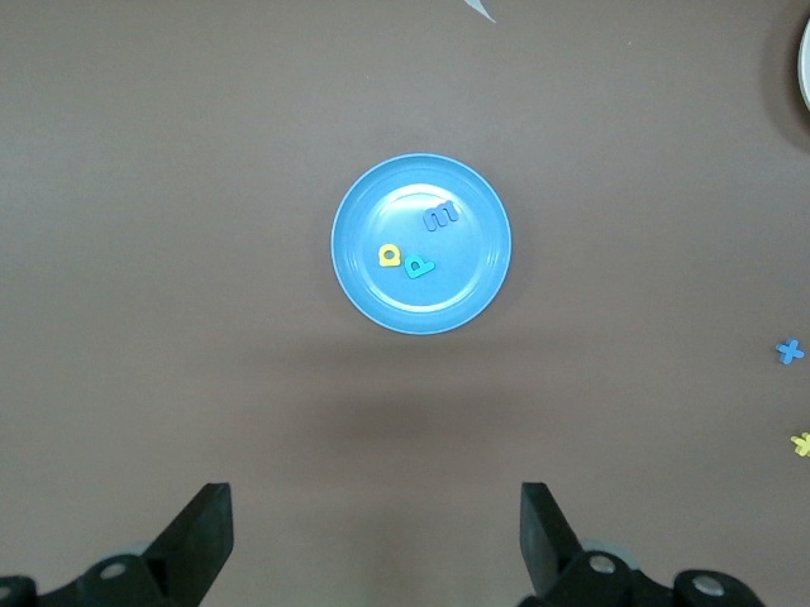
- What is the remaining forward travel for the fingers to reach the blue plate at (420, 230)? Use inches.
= 15.8
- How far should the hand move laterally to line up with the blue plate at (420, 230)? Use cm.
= right: 2.3
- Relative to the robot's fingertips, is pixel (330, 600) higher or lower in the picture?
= lower
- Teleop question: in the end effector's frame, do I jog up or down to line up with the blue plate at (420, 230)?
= up
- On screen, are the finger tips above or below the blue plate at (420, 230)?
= below
